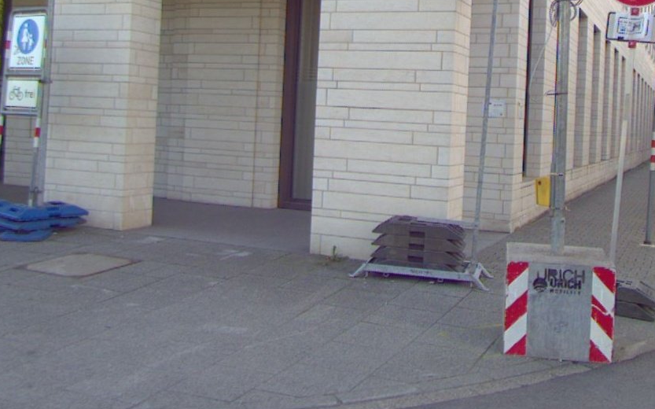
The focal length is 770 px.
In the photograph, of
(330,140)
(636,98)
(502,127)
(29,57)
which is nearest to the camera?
(330,140)

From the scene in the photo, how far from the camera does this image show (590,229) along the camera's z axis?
34.0 feet

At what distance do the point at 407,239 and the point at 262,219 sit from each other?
335 cm

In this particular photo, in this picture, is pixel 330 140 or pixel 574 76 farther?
pixel 574 76

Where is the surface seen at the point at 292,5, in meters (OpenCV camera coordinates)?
(-0.53, -2.88, 11.50)

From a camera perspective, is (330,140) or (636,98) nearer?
(330,140)

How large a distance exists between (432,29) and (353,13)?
0.84 meters

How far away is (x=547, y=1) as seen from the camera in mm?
5230

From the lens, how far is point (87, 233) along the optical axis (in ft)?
28.5

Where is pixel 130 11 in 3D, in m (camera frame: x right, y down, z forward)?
(-2.25, -2.13, 8.85)

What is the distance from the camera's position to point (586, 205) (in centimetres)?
1334

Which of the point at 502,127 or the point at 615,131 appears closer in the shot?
the point at 502,127

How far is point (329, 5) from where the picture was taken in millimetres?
7676

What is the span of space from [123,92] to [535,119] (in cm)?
610

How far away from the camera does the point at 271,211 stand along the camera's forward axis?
429 inches

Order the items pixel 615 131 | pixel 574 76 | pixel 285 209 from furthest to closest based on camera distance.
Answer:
1. pixel 615 131
2. pixel 574 76
3. pixel 285 209

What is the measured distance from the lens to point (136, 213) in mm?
9274

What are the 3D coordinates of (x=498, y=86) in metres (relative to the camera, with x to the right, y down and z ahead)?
(2.23, -1.46, 9.84)

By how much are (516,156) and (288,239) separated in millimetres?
3533

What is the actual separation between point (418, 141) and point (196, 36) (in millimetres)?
5529

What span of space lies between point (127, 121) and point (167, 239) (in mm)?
1516

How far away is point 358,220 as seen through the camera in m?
7.73

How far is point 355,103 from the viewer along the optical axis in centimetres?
765
